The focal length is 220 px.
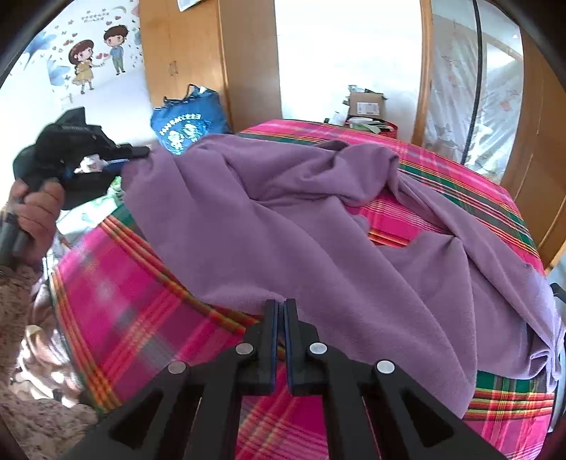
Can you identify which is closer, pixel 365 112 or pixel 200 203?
pixel 200 203

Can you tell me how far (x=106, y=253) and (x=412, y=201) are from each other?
1.418 feet

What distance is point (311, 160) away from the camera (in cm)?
28.8

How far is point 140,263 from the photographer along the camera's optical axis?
0.222m

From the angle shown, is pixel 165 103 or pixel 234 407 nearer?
pixel 234 407

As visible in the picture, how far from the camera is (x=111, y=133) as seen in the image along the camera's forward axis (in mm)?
1011

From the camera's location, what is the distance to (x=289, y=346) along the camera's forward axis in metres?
0.082

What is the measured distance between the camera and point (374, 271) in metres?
0.161

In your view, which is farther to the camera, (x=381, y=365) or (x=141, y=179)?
(x=141, y=179)

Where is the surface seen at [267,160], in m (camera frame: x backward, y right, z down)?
(-0.265, -0.017, -0.114)

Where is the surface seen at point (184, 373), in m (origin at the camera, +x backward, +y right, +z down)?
(-0.061, -0.034, 0.044)

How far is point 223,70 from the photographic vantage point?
0.807 m

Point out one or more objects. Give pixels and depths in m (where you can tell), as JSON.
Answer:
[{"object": "cardboard box", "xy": [366, 106], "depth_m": 0.974}, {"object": "wooden wardrobe", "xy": [212, 53]}, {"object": "blue tote bag", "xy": [188, 127], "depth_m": 0.672}, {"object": "cartoon couple wall sticker", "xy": [99, 53]}]

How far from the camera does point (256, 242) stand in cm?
18.5

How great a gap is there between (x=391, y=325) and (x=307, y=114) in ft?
5.095

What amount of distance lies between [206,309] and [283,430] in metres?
0.120

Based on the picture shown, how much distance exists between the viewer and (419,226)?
0.235m

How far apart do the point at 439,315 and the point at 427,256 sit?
0.210ft
